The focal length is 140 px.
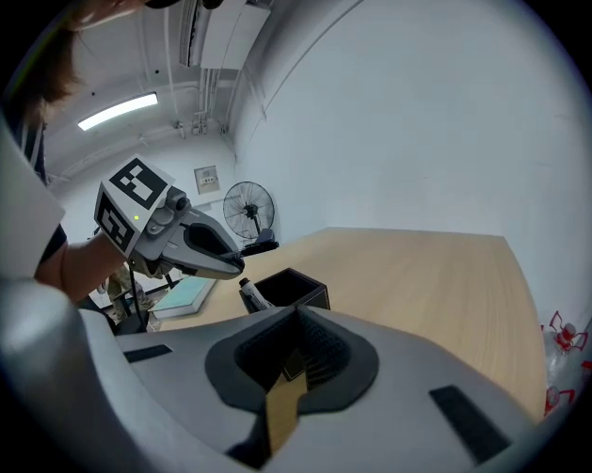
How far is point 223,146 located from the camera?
256.1 cm

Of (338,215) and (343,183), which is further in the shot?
(338,215)

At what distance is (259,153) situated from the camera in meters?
1.693

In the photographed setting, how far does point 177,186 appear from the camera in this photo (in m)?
2.255

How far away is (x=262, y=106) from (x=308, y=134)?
965 millimetres

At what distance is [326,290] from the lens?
16.2 cm

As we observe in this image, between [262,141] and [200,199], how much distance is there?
185.0 centimetres

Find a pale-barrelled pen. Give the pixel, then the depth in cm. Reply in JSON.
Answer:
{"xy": [247, 293], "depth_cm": 16.9}

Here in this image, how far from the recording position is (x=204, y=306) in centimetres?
35.6

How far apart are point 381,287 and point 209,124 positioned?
3.612m

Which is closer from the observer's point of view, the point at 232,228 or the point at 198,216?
the point at 198,216

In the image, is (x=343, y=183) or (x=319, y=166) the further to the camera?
(x=319, y=166)

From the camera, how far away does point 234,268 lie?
0.585 ft

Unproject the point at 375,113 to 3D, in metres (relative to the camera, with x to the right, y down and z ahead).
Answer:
(0.381, -0.598, 0.505)

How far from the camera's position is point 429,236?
0.442m

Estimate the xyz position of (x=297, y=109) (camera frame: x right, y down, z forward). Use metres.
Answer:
(0.012, -1.000, 0.899)

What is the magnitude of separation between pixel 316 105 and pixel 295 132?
0.309 m

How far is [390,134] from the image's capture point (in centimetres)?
49.7
